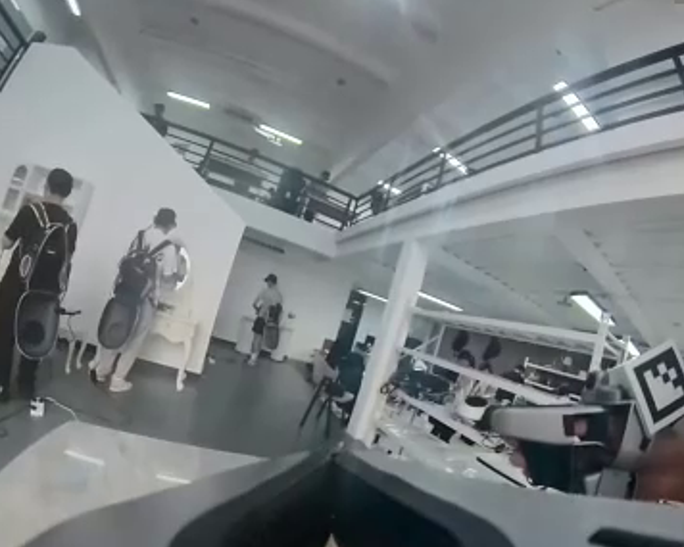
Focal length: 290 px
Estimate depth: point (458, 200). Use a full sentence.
The estimated depth of point (458, 200) from the camera is 9 feet.
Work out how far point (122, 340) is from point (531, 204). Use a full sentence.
The segment joining point (122, 340) and point (531, 204) has a length of 12 feet.
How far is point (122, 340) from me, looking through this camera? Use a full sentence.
Point (122, 340) sits 7 feet from the camera.
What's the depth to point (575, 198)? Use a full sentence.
The photo places point (575, 198) at a depth of 6 feet.
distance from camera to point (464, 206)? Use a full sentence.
In camera coordinates, point (464, 206) has a depth of 9 feet.
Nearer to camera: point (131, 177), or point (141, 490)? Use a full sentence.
Measured from the camera, the closer of point (131, 177) and point (141, 490) is point (141, 490).
